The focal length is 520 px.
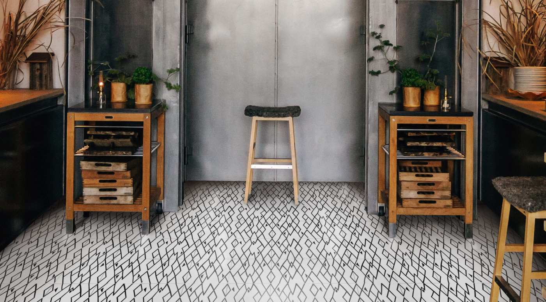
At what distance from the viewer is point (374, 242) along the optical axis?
362 cm

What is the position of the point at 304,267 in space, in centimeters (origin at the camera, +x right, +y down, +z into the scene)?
(20, 73, 322)

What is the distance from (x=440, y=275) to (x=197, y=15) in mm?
3176

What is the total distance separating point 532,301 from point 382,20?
232 cm

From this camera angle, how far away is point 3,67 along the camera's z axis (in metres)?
4.03

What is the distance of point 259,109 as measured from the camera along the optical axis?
4.27 meters

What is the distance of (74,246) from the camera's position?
348 cm

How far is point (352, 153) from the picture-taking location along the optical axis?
5.04 meters

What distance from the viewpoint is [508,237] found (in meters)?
3.62

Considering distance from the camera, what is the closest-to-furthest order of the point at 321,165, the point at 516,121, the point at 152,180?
the point at 516,121 → the point at 152,180 → the point at 321,165

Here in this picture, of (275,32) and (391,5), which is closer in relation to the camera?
(391,5)

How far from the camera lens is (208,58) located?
4.89 m

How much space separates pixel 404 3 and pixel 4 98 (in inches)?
120

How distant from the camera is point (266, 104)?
4.97 m

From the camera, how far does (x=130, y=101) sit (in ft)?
13.0

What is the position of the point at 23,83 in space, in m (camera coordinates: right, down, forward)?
(-2.07, -0.56, 4.28)

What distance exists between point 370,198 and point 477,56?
4.49 ft

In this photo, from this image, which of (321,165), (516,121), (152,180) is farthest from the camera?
(321,165)

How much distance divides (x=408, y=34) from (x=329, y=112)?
3.78 feet

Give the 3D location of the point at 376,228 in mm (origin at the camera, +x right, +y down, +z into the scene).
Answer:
(778, 587, 3898)

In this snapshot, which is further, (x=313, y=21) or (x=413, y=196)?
(x=313, y=21)

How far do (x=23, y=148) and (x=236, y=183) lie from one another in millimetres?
2196
